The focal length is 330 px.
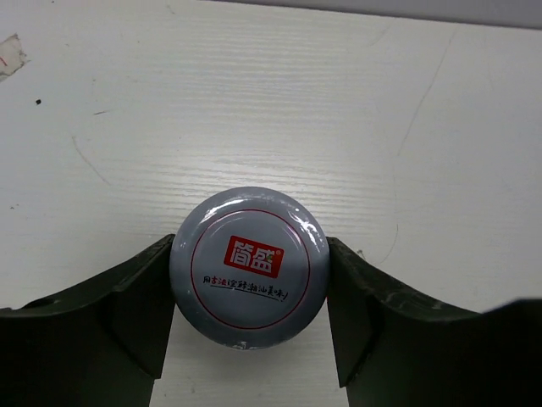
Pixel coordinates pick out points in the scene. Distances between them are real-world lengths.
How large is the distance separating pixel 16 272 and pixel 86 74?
5.30 inches

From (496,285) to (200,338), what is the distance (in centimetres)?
20.8

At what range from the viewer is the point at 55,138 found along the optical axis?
0.213 meters

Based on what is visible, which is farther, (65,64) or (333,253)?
(65,64)

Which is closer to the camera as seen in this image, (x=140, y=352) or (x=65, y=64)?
(x=140, y=352)

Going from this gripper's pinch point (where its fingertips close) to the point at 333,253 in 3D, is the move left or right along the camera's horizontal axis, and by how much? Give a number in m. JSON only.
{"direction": "right", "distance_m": 0.031}

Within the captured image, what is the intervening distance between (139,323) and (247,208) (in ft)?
0.176

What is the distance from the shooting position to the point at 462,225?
232 mm

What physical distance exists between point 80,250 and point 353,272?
0.598ft

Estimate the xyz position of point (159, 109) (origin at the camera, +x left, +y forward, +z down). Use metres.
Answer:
(0.069, 0.219, -0.064)

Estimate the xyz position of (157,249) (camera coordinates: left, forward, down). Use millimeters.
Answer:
(39, 121, 16)

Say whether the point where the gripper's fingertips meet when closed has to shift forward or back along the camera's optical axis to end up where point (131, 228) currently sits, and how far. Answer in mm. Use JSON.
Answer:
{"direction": "forward", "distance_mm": 65}

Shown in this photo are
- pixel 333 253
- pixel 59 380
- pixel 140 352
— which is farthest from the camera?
pixel 333 253

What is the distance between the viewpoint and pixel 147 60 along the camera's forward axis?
220 millimetres

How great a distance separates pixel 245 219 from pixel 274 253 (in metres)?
0.017

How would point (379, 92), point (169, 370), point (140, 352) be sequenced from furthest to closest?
point (379, 92) → point (169, 370) → point (140, 352)

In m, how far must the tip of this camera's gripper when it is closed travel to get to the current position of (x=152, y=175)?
0.103

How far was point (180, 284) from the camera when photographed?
0.124 m

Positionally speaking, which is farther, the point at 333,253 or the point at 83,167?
the point at 83,167

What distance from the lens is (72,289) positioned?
86 mm

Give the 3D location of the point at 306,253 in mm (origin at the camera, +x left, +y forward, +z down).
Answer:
(-16, 125, 17)

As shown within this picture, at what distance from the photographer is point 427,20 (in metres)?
0.238

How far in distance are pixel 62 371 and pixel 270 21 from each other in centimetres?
23.3

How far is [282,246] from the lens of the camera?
0.409 ft

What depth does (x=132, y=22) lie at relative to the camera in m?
0.220

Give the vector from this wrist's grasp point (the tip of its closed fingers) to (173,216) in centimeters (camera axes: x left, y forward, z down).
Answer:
(5.4, 6.7, -1.0)

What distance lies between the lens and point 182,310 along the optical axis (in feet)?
0.416
